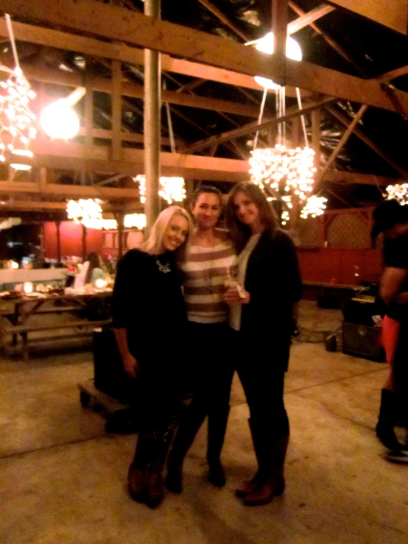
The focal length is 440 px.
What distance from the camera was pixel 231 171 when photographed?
7.42m

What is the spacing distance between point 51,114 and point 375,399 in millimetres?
4781

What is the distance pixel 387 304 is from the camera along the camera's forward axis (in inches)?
108

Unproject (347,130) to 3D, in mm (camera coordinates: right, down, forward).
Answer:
(2078, -2041, 6398)

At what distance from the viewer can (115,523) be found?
7.47ft

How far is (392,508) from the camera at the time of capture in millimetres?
2422

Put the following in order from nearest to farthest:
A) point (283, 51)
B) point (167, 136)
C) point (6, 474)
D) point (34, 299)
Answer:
point (6, 474)
point (283, 51)
point (34, 299)
point (167, 136)

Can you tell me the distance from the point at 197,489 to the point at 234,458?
46 centimetres

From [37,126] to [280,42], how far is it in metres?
3.84

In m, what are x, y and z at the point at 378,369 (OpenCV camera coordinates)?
(2.05, 1.15, 5.19)

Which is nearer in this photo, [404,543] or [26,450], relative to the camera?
[404,543]

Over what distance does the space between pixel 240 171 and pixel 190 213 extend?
16.3 feet

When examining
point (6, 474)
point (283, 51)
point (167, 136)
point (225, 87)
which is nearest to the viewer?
point (6, 474)

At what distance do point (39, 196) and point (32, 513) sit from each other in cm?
1207

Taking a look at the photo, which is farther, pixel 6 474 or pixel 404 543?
pixel 6 474

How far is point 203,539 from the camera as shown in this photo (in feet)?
7.05

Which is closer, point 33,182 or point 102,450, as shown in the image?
point 102,450

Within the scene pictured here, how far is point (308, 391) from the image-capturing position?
14.6 ft

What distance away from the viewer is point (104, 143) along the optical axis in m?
10.8

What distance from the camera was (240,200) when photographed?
2424mm

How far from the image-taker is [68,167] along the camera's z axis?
6480 millimetres

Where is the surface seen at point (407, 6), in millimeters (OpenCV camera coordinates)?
(1594, -2082, 3471)

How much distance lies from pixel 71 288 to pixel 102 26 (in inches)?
185
